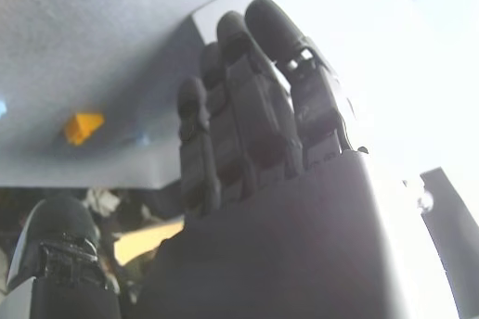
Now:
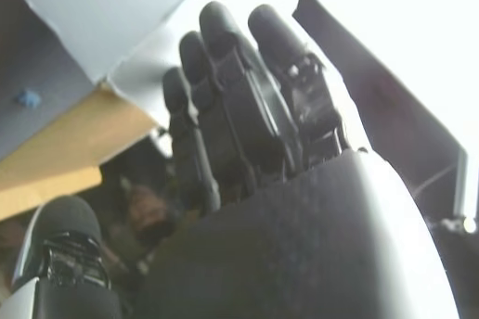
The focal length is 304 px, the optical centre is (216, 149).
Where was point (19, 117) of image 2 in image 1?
[125, 150]
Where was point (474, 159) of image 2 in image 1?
out of view
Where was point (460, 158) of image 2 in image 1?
out of view
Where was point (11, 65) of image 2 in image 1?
[148, 115]
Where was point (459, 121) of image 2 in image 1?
out of view
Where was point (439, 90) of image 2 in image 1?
out of view
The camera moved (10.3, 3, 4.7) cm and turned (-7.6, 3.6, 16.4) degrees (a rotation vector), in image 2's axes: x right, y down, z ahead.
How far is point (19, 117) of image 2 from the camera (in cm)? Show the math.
Match in image 1: (125, 150)
Lens distortion: small
Without the rotation = (125, 150) rotated by (7.6, -3.6, -16.4) degrees = (102, 139)
Parallax in x = 102 - 19 = 83 px
Pixels from centre = 102 - 216 = -114 px
Depth = (focal length × move right - pixels from centre × move ahead) / parallax = (304 × 10.3 - (-114) × 4.7) / 83 = (3131.2 - (-535.8)) / 83 = 3667 / 83 = 44.2 cm
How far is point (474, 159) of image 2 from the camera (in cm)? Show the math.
Match in image 1: out of view, so can't triangulate
Estimated depth ≈ 44.2 cm
